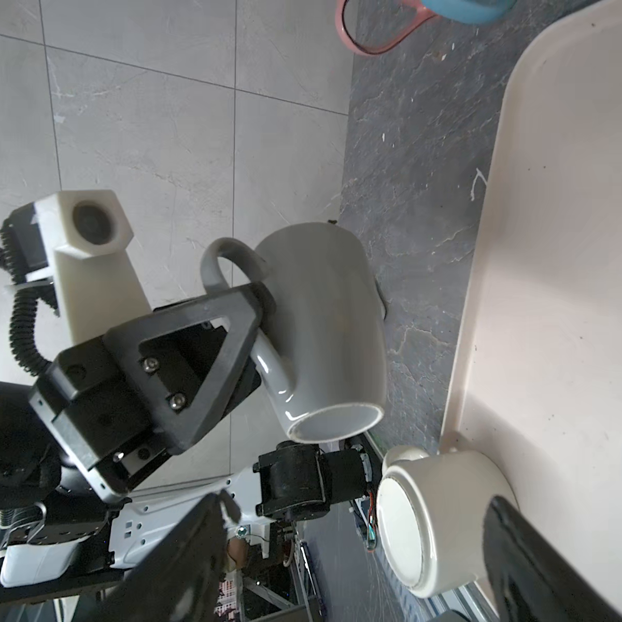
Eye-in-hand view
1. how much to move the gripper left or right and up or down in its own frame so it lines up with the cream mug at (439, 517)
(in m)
right by 0.060 m, then down by 0.134 m
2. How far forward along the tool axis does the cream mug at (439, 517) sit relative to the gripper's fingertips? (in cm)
~8.9 cm
